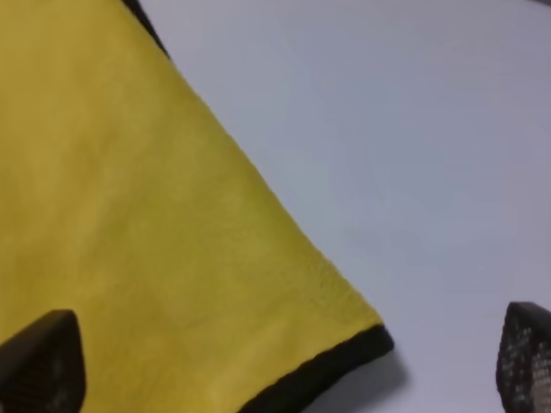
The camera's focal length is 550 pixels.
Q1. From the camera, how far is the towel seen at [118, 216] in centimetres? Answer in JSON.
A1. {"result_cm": 24.6}

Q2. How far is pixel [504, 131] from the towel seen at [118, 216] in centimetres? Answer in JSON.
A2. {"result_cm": 19.5}

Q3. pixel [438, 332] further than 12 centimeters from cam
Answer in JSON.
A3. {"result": true}

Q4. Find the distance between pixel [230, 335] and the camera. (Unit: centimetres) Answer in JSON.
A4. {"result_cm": 21.7}

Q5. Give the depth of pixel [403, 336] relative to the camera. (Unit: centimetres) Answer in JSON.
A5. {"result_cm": 23.4}

